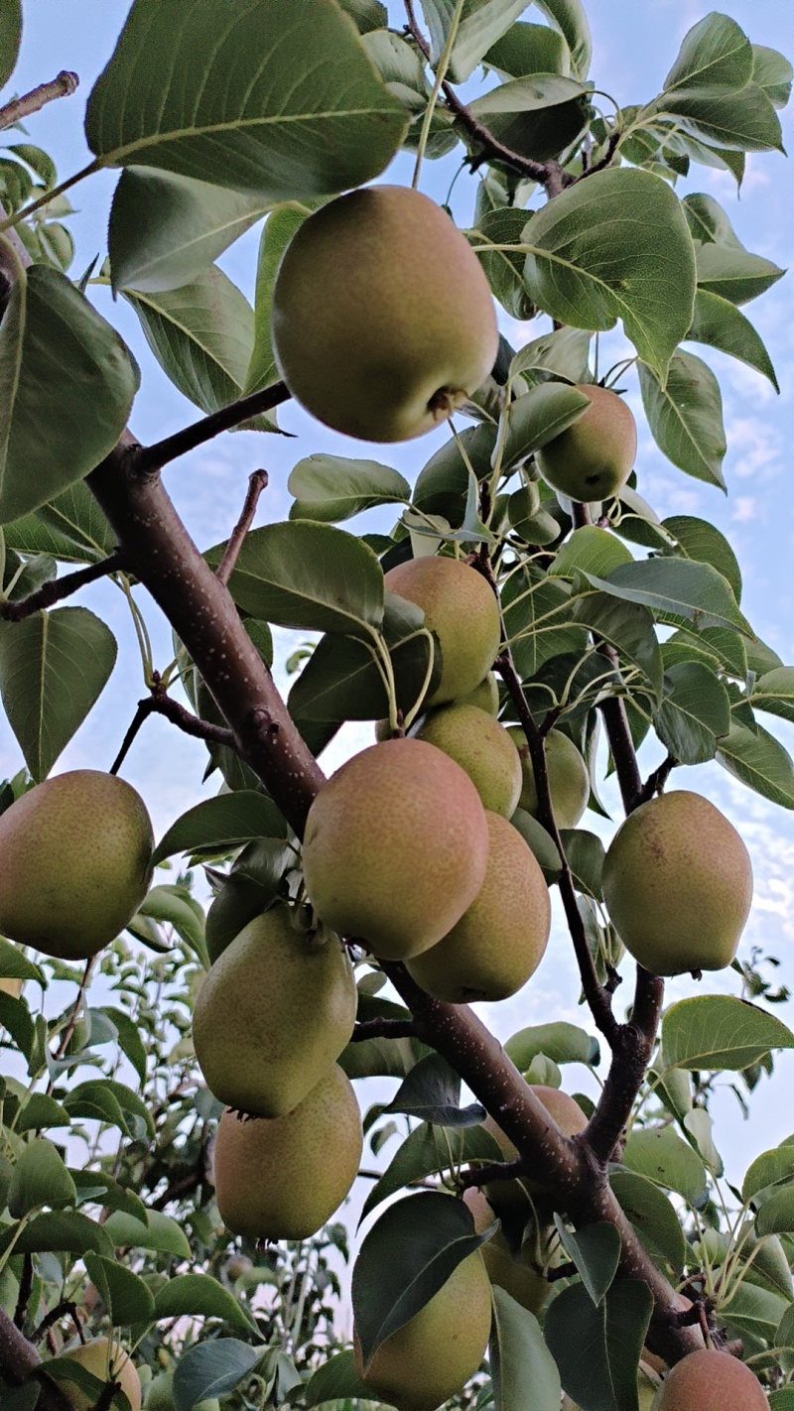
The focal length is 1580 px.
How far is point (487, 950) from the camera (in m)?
0.515
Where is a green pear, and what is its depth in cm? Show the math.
Location: (382, 317)
Endpoints: (368, 187), (394, 441)
Apparent size = √((394 − 368)² + (441 − 187)²) = 255 px
Physical size ≈ 6.8 cm
Depth = focal length × physical size ÷ apparent size = 1580 × 6.8 ÷ 255 = 42.1 cm
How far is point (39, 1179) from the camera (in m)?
0.681
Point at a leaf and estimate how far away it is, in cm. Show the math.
Location: (616, 261)
Endpoints: (563, 191), (676, 346)
Apparent size = √((676 − 563)² + (346 − 191)²) = 192 px
Physical size ≈ 6.7 cm
Depth = focal length × physical size ÷ apparent size = 1580 × 6.7 ÷ 192 = 55.1 cm
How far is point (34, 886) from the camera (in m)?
0.537
